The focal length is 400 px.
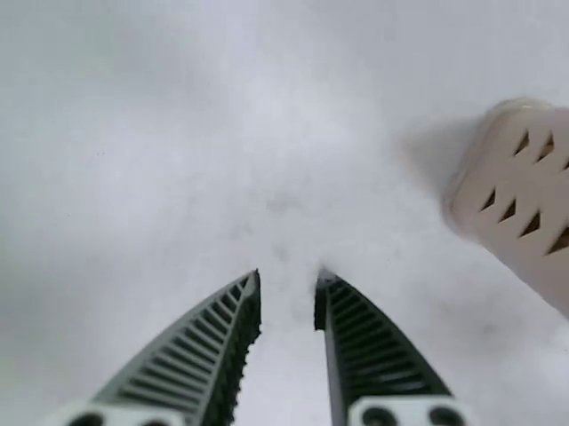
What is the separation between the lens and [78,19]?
0.574 feet

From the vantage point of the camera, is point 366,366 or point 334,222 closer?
point 366,366

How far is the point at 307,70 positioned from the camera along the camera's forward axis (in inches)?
7.10

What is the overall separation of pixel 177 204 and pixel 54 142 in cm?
6.2

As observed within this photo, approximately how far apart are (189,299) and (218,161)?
7.9 cm

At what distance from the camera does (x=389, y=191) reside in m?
0.196

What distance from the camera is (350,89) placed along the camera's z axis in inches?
7.16

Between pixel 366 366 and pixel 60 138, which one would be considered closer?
pixel 366 366

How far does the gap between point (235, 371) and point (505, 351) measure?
0.190 m

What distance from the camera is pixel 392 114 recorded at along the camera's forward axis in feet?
0.608

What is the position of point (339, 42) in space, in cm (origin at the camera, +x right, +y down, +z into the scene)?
(2.8, -7.2, 17.6)

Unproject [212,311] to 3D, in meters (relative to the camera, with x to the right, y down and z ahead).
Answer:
(-0.017, 0.027, 0.107)

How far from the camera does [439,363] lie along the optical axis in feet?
0.751

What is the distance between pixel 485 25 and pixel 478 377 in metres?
0.187

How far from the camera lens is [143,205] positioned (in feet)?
0.655

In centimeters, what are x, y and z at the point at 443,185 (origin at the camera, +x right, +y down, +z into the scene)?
(8.3, -1.1, 19.9)

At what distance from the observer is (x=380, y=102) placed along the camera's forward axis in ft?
0.601

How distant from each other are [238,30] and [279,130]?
4.6 cm

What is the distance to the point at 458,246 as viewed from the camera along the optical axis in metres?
0.197

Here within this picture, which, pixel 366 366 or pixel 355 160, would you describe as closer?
pixel 366 366

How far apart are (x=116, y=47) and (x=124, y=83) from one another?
0.015 m
